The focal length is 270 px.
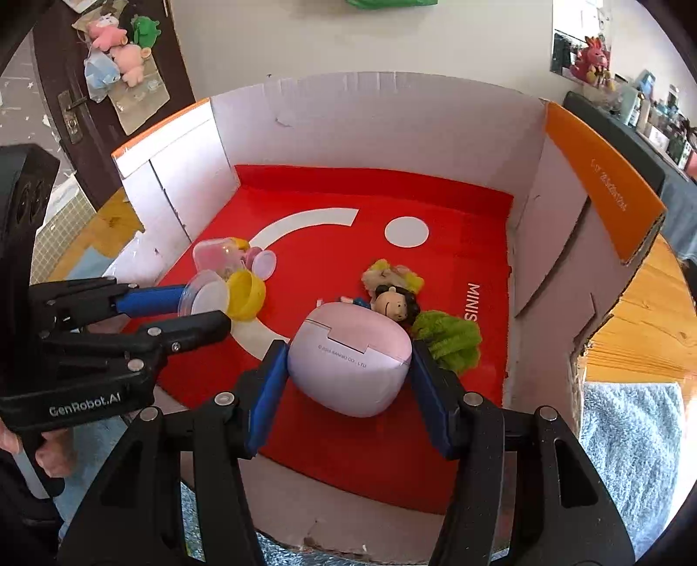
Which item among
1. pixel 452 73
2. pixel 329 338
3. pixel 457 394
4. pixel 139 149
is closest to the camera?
pixel 457 394

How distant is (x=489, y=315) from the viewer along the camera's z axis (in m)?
0.141

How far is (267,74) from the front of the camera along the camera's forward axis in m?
1.034

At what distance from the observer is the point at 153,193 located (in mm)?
173

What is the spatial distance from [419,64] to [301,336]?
1.203 metres

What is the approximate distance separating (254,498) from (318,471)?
0.036 meters

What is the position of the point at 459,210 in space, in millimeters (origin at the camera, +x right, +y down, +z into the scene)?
(90, -55, 195)

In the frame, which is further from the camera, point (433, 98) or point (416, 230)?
point (416, 230)

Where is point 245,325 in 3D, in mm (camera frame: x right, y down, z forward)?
(-62, 28, 157)

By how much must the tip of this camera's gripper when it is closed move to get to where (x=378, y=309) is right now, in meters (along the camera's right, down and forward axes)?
(0.016, -0.022, 0.008)

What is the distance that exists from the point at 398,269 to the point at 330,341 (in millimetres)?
72

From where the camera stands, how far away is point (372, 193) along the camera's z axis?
0.215m

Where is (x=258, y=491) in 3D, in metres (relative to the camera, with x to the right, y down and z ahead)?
(-0.041, 0.100, 0.094)

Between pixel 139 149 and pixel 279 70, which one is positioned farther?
pixel 279 70

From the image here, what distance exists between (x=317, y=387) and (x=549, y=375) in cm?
9.9

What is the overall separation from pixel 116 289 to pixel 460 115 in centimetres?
25.1

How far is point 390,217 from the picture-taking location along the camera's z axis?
8.03 inches

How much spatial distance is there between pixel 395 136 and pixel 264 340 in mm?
165

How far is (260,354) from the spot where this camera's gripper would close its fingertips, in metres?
0.052

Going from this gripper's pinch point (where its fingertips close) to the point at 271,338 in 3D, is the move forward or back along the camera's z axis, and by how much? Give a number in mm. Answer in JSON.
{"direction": "forward", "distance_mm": 21}

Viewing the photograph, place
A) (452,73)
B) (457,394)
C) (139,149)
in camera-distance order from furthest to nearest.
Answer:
(452,73)
(139,149)
(457,394)

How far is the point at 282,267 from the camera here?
0.610ft

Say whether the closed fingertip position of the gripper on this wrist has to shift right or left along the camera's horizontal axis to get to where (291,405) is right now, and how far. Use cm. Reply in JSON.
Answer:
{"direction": "left", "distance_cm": 2.8}

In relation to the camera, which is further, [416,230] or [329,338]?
[416,230]

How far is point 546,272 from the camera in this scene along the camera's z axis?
11.2 centimetres

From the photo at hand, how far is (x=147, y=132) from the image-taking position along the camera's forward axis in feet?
0.469

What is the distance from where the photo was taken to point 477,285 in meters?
0.156
